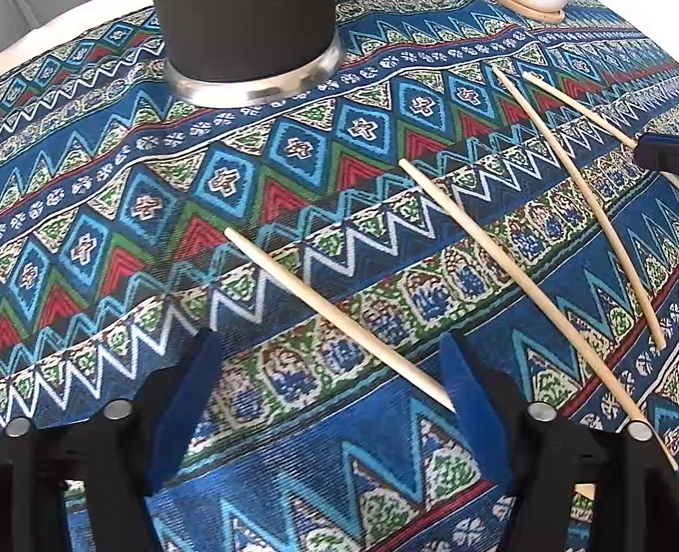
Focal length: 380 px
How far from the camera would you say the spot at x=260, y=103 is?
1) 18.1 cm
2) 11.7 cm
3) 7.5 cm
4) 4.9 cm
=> 1
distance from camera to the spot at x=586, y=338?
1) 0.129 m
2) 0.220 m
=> 1
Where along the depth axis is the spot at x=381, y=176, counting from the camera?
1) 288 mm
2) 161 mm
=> 2
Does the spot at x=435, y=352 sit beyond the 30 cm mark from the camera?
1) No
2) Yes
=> 1
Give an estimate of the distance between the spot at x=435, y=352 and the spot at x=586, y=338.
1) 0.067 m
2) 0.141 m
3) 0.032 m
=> 1
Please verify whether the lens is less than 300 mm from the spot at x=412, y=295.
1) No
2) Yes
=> 2
